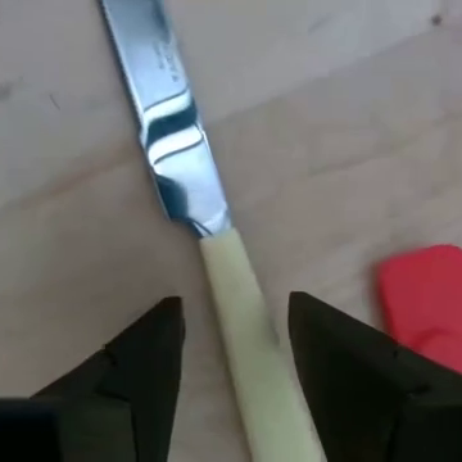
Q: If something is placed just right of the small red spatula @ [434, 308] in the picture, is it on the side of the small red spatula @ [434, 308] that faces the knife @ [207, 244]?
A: no
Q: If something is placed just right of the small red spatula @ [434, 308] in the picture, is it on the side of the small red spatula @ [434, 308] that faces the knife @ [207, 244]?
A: no
